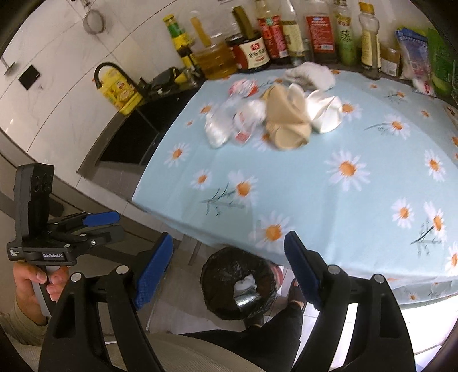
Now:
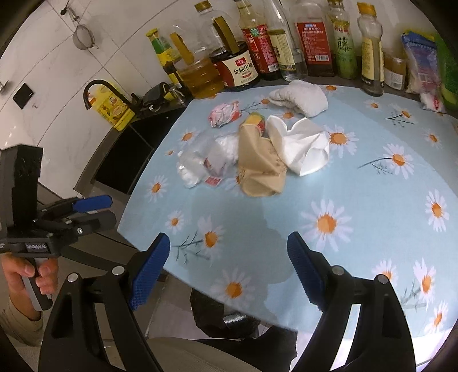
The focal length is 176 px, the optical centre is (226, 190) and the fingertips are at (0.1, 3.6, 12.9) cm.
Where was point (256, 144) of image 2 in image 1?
[286, 101]
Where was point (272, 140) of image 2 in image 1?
[294, 104]
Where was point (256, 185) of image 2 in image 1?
[288, 135]
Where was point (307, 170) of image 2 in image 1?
[326, 129]
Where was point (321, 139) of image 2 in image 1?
[336, 100]
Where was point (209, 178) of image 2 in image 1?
[240, 134]
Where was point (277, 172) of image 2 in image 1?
[306, 122]
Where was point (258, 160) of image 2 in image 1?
[290, 112]
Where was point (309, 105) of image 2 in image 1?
[320, 81]
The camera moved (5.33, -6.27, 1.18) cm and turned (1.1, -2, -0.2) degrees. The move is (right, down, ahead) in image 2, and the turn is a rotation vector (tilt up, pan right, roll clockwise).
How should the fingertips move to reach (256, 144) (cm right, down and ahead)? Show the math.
Same point in image 1: (286, 101)
Lens distortion: too large to triangulate
Depth by eye ≈ 18.7 cm
Right of the camera = (x - centre x) · depth / focal length = (256 - 226) · 18.7 / 176 = 3.2 cm
Down from the camera = (y - centre y) · depth / focal length = (144 - 190) · 18.7 / 176 = -4.9 cm
From the fingertips = (right, down, depth) - fingertips = (3.2, -4.9, 18.7) - (0.1, 3.6, 12.9) = (3.1, -8.5, 5.8) cm
Between the fingers? no
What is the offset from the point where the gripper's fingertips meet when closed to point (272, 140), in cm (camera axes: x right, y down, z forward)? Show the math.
Same point in image 1: (294, 104)
Lens distortion: too large to triangulate
Depth by eye ≈ 20.7 cm
Right of the camera ≈ 5.6 cm
Down from the camera ≈ -6.1 cm
From the fingertips = (right, down, depth) - fingertips = (5.6, -6.1, 20.7) - (0.1, 3.6, 12.9) = (5.5, -9.7, 7.8) cm
Between the fingers? no
